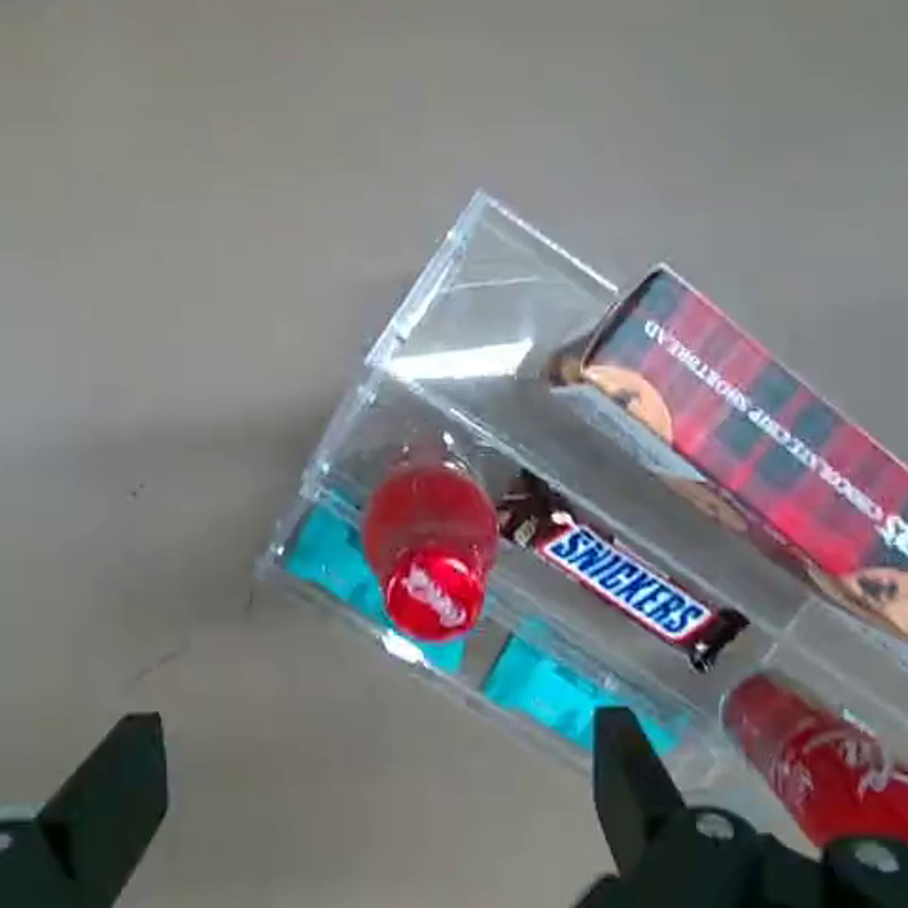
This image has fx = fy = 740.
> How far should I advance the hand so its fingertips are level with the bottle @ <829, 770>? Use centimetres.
Around 13.5 cm forward.
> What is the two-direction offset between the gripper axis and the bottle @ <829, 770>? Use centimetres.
Shift 17.5 cm right and 9.1 cm down.
